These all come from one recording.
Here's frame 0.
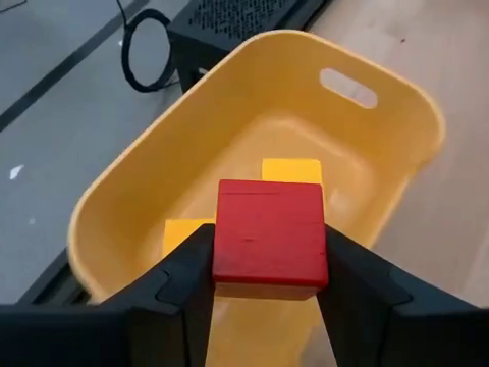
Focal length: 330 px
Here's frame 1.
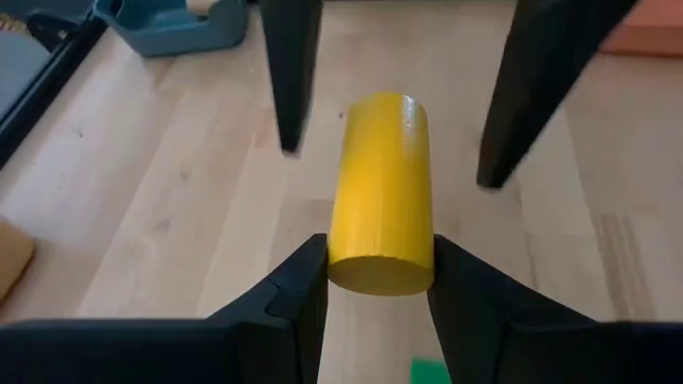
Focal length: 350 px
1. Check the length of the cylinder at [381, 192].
6.2 centimetres
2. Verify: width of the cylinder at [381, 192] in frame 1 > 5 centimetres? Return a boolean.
False
